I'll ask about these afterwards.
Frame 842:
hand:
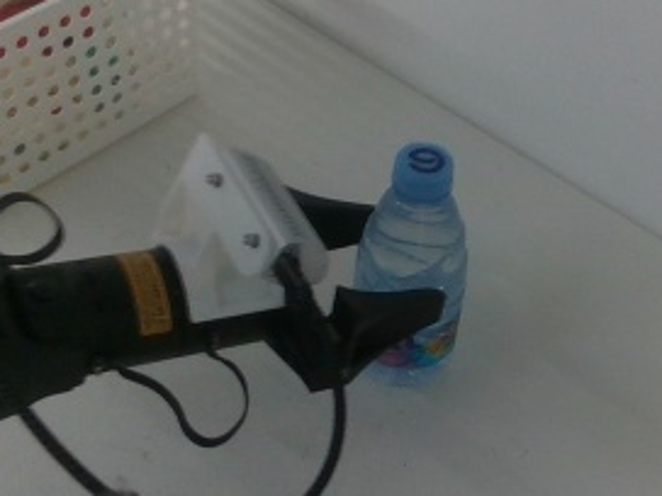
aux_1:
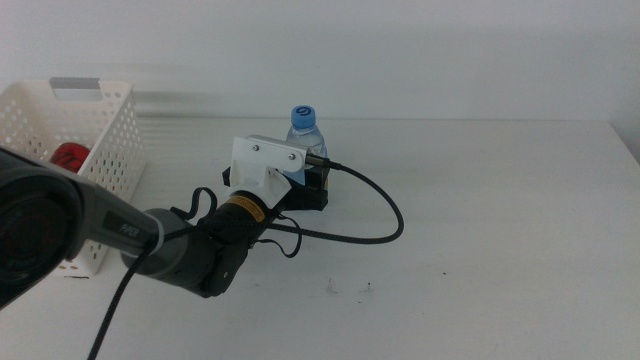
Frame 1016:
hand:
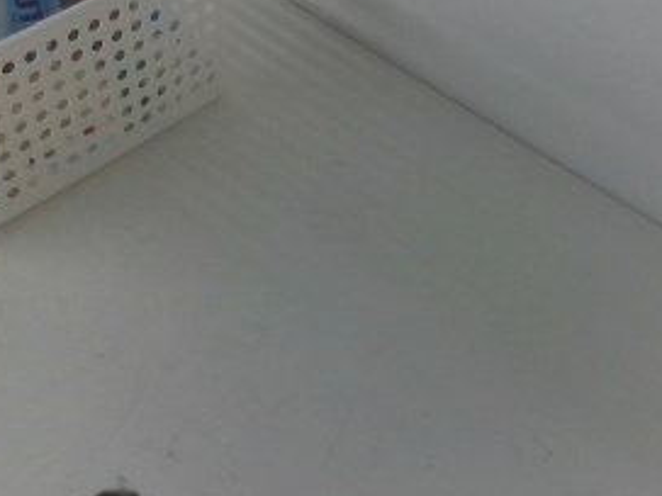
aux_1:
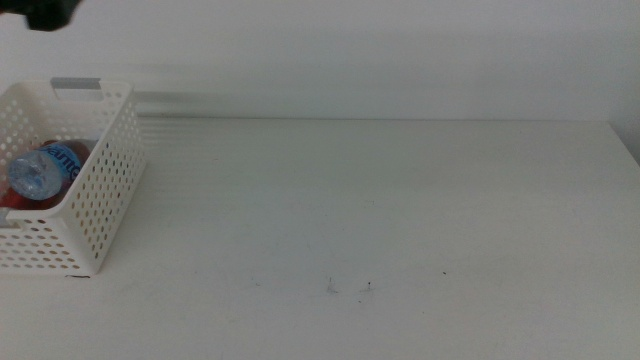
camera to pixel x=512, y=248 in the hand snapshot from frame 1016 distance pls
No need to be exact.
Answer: 30 inches from the camera.
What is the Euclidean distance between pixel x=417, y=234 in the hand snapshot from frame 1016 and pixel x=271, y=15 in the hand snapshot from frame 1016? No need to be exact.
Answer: Approximately 10 inches.
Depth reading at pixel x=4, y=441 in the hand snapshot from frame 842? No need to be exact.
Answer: Depth: 25 inches.
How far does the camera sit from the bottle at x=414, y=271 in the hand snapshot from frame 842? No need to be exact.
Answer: Around 23 inches.
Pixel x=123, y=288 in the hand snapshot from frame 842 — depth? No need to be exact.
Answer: 20 inches from the camera.
